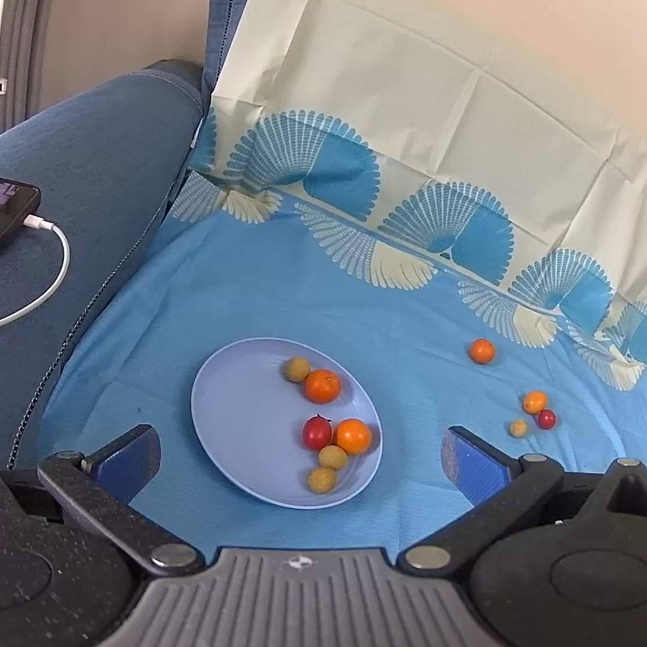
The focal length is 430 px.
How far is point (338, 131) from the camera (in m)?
0.635
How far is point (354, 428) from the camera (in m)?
0.410
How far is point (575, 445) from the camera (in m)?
0.555
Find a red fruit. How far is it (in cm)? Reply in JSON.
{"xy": [317, 431], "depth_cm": 40.0}
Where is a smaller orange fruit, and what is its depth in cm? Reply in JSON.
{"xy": [534, 401], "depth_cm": 56.7}
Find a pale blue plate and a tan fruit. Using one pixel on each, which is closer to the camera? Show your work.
Pale blue plate: at (234, 401), depth: about 41.2 cm
Tan fruit: at (517, 428), depth: about 52.0 cm
Comparison: 41.2 < 52.0
Closer to the camera: pale blue plate
